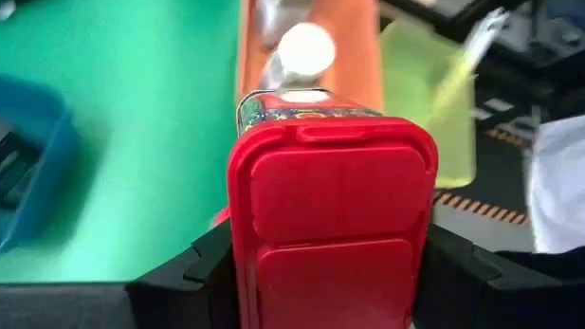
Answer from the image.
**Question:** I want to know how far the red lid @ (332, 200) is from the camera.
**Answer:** 6.9 cm

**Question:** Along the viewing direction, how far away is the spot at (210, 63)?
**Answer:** 35.4 cm

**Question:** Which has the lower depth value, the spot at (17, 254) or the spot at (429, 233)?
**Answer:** the spot at (429, 233)

